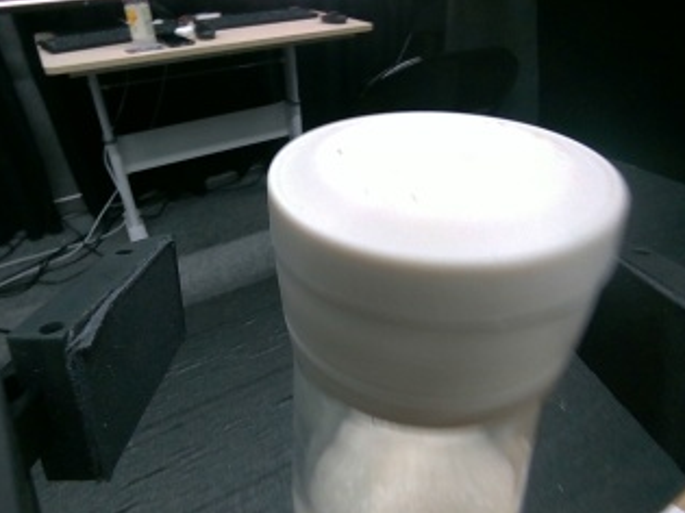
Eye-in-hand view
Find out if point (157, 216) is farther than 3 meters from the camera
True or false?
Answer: False
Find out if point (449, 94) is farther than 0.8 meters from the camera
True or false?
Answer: True
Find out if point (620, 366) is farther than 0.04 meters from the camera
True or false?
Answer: True
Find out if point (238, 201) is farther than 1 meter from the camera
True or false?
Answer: True
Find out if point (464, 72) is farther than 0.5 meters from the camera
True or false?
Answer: True
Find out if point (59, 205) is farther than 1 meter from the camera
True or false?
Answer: True
